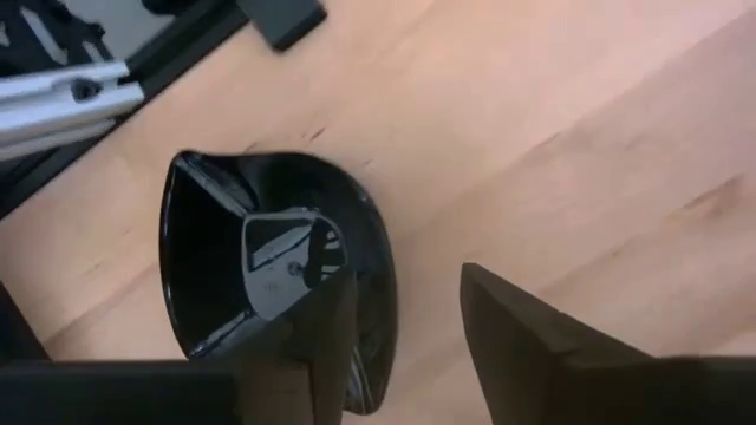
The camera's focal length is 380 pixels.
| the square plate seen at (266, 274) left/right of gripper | left |
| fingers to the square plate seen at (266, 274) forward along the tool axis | 2 cm |
